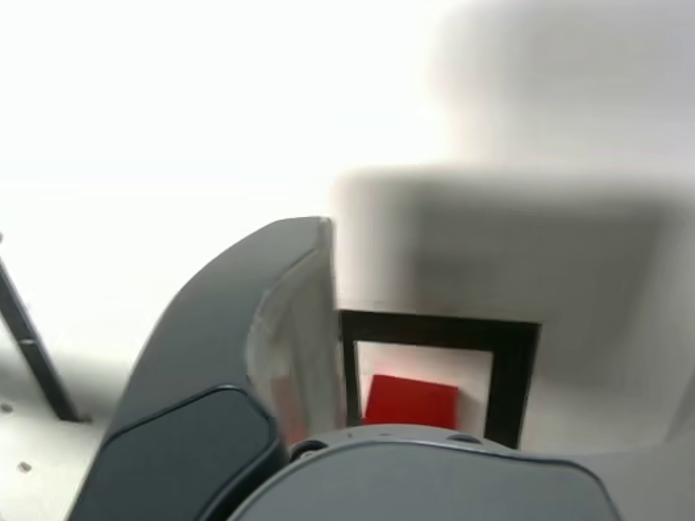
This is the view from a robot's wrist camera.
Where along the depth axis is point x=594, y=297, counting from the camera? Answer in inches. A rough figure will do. ~8 inches
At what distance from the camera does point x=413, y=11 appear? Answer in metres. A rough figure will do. ~0.17 metres
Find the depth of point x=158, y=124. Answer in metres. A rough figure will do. ~0.20 metres
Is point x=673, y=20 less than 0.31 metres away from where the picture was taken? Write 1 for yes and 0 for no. 1
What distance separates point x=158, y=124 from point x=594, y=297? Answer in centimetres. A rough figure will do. ~19 centimetres
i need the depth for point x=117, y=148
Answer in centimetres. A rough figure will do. ~21 centimetres
